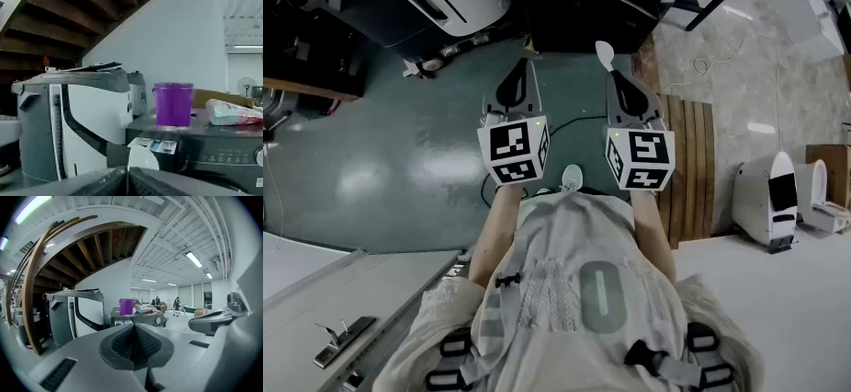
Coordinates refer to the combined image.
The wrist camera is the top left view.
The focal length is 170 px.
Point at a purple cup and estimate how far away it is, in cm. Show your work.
Position in the image: (173, 105)
Opposite edges: (156, 104), (192, 104)
Apparent size = 192 - 156 = 36 px
Real size ≈ 14.2 cm
Distance from the camera = focal length × real size / apparent size = 170 × 14.2 / 36 = 67.1 cm
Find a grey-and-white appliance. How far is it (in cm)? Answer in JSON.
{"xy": [69, 125], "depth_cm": 84.5}
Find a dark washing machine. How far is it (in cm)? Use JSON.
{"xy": [234, 157], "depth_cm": 48.2}
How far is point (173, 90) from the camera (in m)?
0.626
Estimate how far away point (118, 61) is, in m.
2.170
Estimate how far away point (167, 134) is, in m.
0.579
